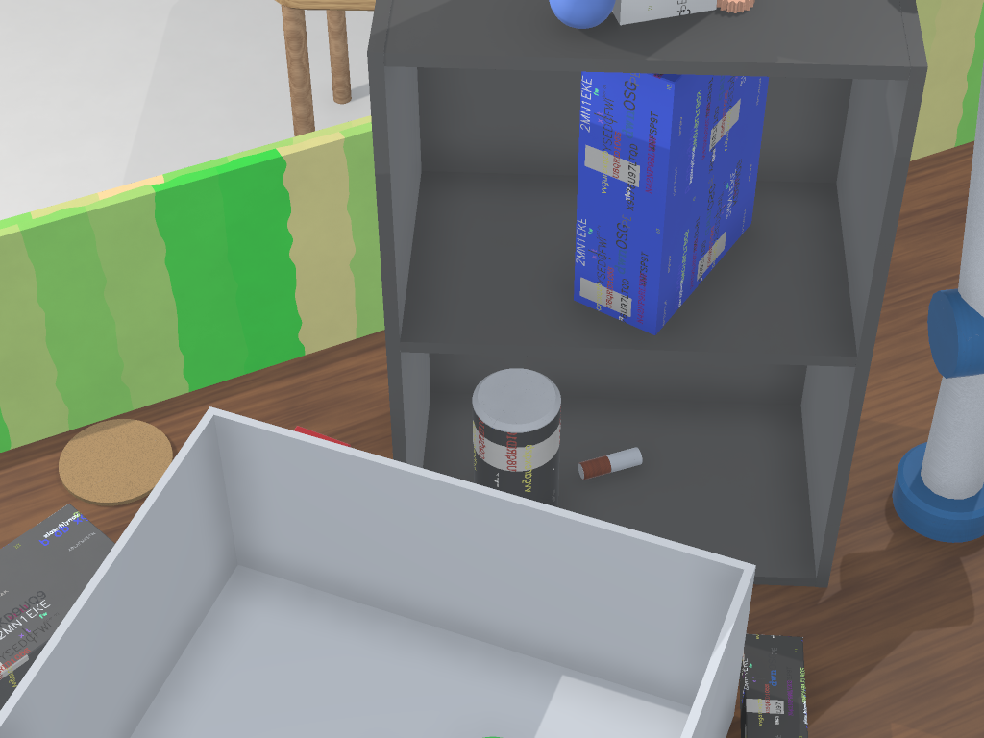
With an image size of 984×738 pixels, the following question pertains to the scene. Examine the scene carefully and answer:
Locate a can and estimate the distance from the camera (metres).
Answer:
(518,434), 1.370 metres

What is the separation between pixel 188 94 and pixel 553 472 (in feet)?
5.41

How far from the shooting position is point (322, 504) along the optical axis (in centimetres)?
134.8

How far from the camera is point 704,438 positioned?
4.999ft

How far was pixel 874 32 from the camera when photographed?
1111 mm

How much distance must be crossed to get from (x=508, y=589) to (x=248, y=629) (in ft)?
0.68

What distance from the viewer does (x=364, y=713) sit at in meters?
1.34

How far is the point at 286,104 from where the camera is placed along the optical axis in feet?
9.47

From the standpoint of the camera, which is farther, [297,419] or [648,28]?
[297,419]

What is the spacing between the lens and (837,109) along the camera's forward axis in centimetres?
133.5

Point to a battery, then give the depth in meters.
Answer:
(610, 463), 1.488 meters

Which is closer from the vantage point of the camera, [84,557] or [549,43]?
[549,43]

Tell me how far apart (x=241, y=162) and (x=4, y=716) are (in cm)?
58.5

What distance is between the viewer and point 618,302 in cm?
126.9

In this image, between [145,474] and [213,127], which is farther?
[213,127]

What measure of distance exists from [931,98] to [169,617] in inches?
38.73

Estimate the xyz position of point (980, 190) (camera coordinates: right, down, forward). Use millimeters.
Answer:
(332, -121, 1275)

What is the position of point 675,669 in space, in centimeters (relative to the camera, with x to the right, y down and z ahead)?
(12.9, 21.2, 132.4)

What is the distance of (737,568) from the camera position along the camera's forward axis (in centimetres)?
122.4
